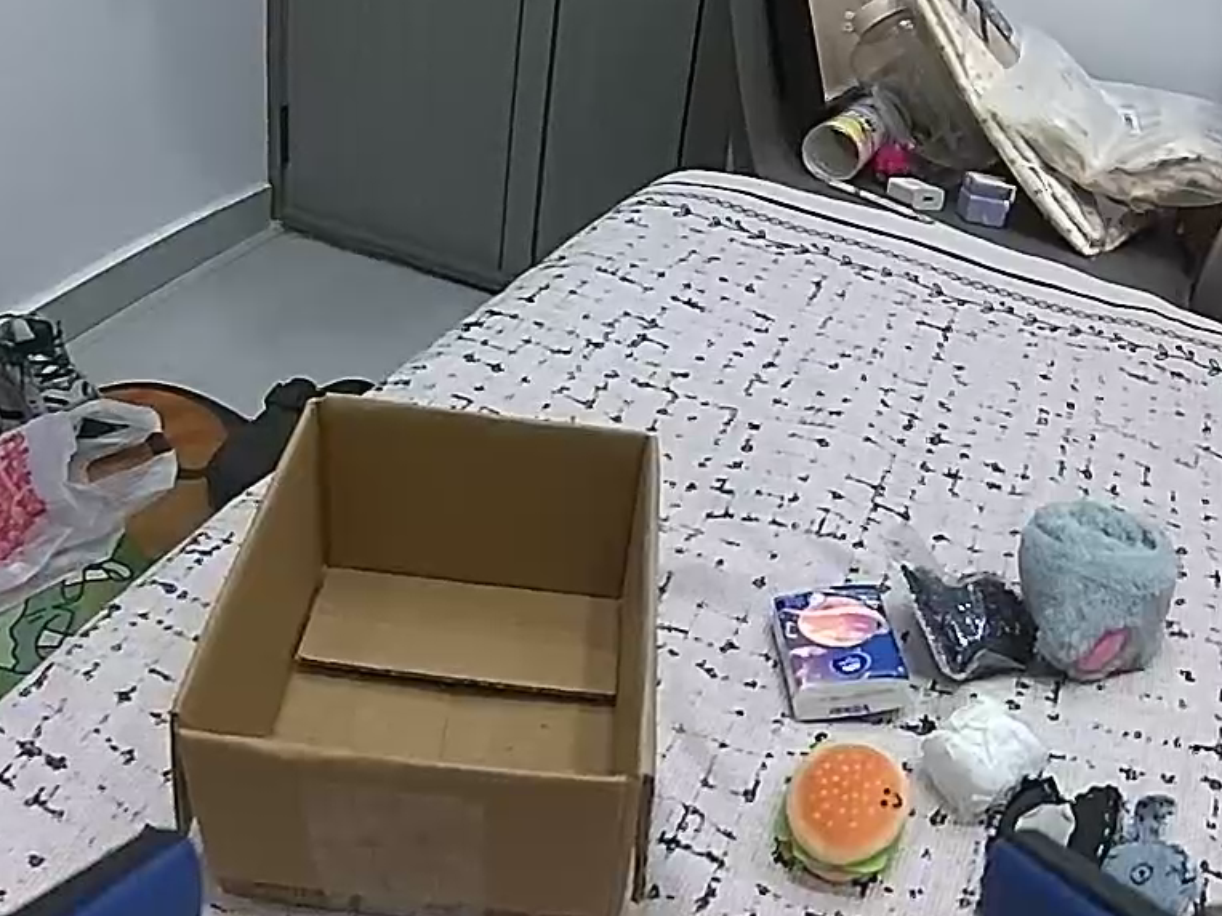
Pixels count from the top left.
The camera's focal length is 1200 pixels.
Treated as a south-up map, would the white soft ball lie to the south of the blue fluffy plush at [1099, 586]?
No.

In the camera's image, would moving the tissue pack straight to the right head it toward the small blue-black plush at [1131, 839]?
Yes.

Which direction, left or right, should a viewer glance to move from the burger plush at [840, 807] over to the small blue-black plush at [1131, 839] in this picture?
Right.

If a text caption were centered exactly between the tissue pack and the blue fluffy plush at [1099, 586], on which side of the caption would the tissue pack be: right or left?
Left.

